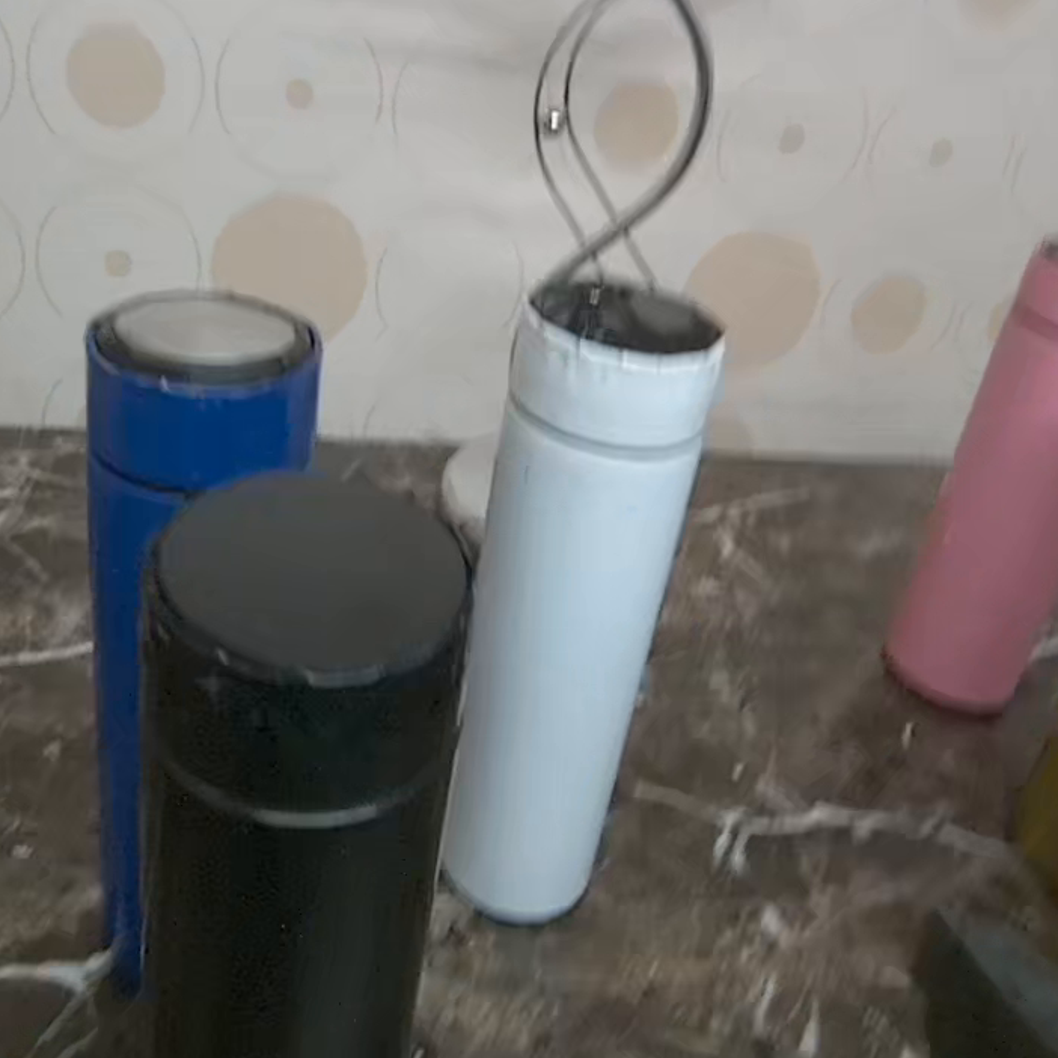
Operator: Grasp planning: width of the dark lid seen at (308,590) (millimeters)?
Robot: Probably around 53 mm.
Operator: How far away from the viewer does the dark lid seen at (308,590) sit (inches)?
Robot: Approximately 7.1 in.
